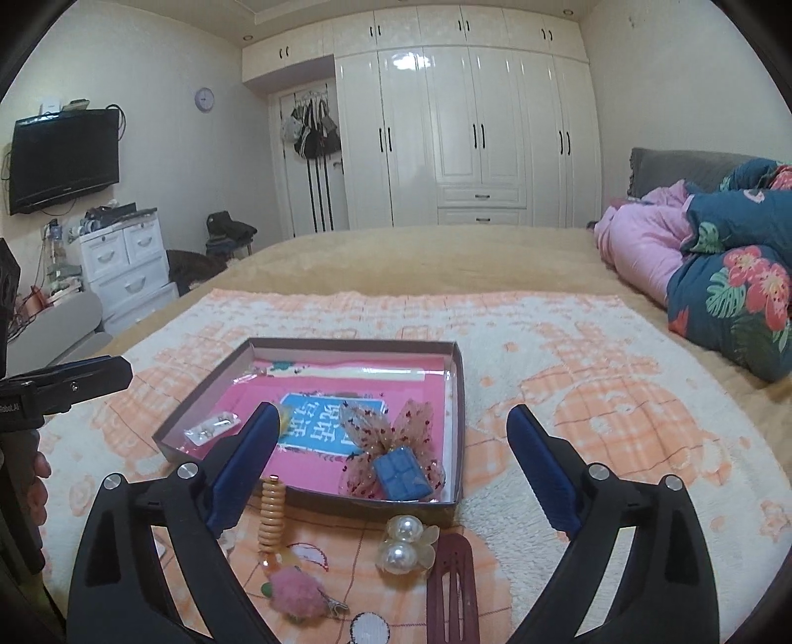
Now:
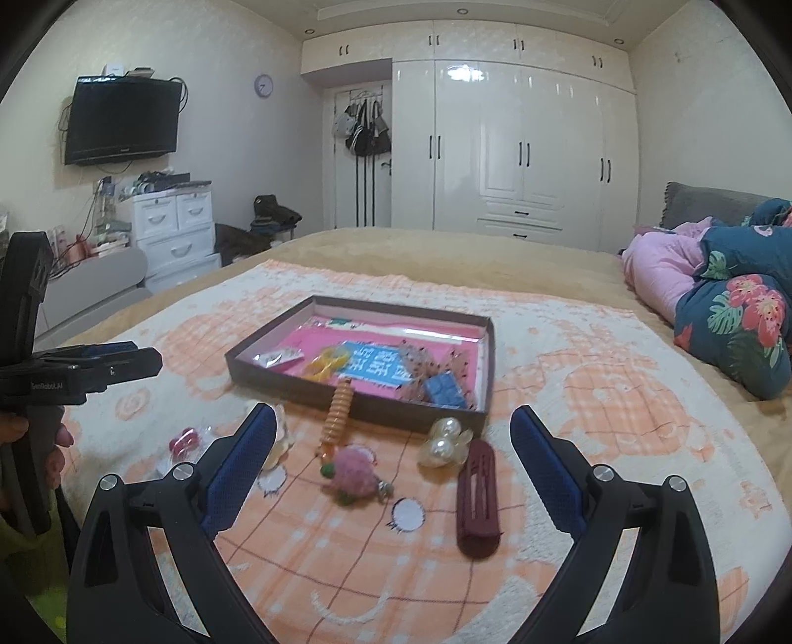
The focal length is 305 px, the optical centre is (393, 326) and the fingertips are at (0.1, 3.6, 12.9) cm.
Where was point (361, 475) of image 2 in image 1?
[303, 603]
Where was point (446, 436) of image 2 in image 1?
[404, 540]
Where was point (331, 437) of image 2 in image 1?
[268, 545]
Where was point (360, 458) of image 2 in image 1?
[299, 582]
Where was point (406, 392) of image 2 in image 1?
[355, 471]
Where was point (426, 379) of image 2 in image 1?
[377, 455]
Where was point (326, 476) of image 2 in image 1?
[268, 596]
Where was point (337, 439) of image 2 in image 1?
[277, 546]
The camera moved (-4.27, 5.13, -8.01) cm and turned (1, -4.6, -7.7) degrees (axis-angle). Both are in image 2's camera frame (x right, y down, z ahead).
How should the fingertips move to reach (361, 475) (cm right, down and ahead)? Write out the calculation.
Match in image 1: (303, 603)
Lens distortion: too large to triangulate
Depth ≈ 20.1 cm
Right of the camera ≈ -2.3 cm
Down from the camera ≈ 10.8 cm
From the fingertips = (right, down, depth) − fingertips = (-2.3, 10.8, 20.1) − (0.1, 3.6, 12.9) = (-2.4, 7.2, 7.2) cm
Is that point where the fingertips would close? no
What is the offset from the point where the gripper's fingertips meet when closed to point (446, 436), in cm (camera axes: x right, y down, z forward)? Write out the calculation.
Match in image 1: (404, 540)
Lens distortion: too large to triangulate
Depth ≈ 23.8 cm
Right of the camera ≈ 4.4 cm
Down from the camera ≈ 9.1 cm
From the fingertips = (right, down, depth) − fingertips = (4.4, 9.1, 23.8) − (0.1, 3.6, 12.9) = (4.3, 5.5, 10.9) cm
Is that point where the fingertips would close? no
